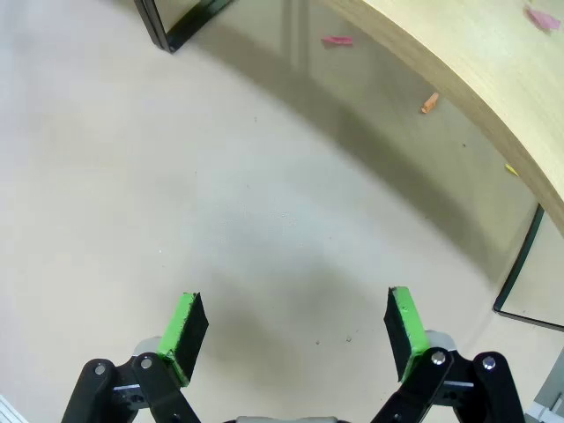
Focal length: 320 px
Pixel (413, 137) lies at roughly 26.2 centimeters from the camera.
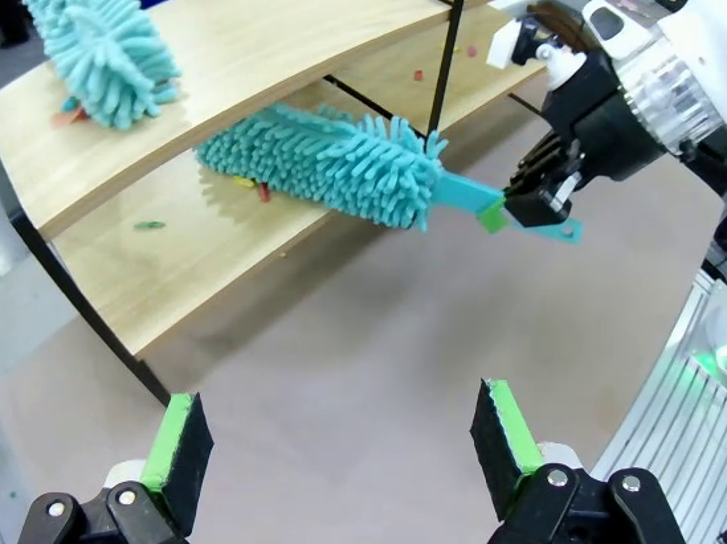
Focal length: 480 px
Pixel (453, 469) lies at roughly 50.8 centimeters from the camera.
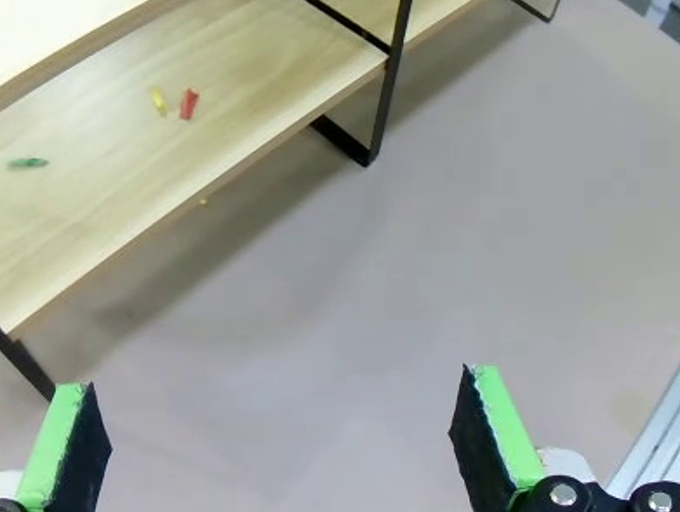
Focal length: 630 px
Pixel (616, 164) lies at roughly 73.0 centimeters from the camera.
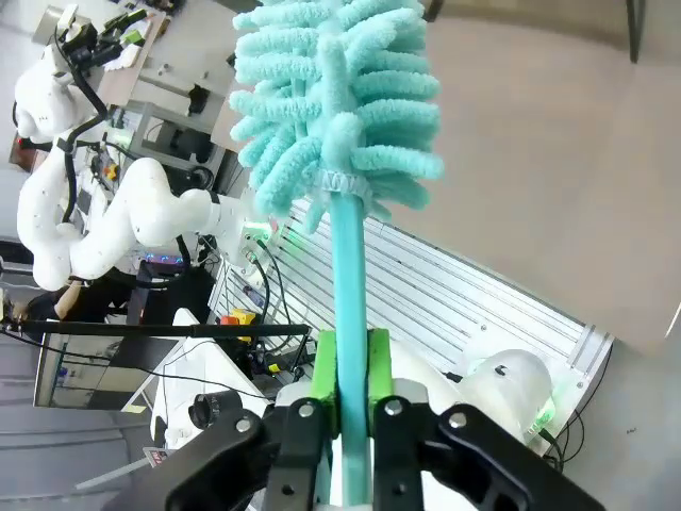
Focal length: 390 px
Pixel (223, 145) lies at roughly 103.1 centimeters from the camera.
